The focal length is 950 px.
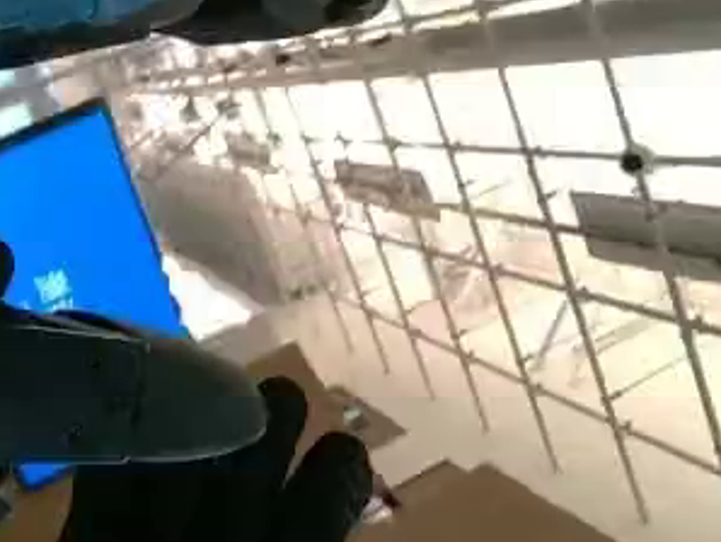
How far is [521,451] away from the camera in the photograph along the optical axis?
4685 mm

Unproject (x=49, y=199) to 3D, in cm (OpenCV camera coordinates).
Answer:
(-44.6, -10.1, 131.7)

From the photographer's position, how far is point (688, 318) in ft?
12.534

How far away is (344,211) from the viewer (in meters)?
5.634

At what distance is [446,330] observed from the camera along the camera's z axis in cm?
519.5

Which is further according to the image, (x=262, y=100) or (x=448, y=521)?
(x=262, y=100)

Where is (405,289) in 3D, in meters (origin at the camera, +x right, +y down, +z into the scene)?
(0.233, 0.092, 5.436)

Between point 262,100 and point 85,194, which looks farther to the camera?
point 262,100

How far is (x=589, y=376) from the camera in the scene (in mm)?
4458

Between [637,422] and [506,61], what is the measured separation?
159.5 cm

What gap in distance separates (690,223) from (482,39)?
3.621ft

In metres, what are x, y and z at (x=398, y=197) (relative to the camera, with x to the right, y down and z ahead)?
(0.189, -0.400, 5.167)

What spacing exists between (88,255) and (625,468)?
3.269 m

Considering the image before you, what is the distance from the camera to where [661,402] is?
4.108 meters

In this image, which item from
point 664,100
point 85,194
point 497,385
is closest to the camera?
point 85,194

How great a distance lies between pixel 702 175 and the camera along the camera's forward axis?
3472 millimetres

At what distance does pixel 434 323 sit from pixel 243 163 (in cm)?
153.4

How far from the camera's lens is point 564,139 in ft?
13.066

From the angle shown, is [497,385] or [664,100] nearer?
[664,100]

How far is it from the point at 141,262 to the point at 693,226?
8.762ft

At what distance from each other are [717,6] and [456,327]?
2470 mm

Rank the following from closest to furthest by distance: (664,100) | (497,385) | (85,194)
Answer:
(85,194), (664,100), (497,385)

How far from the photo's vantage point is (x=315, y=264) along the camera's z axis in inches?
233.18
